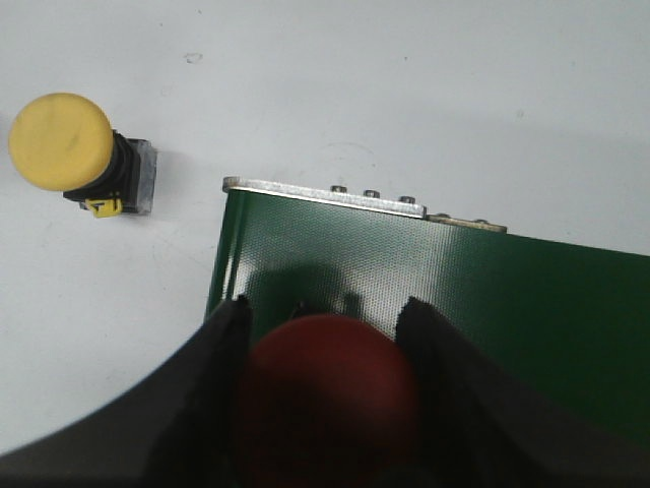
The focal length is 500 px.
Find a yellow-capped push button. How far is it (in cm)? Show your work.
Position in the image: (62, 134)
Endpoints: (61, 93), (61, 190)
Size in the image = 190 − 93 = 97 px
True size ≈ 3.7 cm
Depth = focal length × true size / size in the image = 500 × 3.7 / 97 = 19.1 cm
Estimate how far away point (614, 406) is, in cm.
18.8
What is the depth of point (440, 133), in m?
0.27
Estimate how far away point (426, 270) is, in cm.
19.3
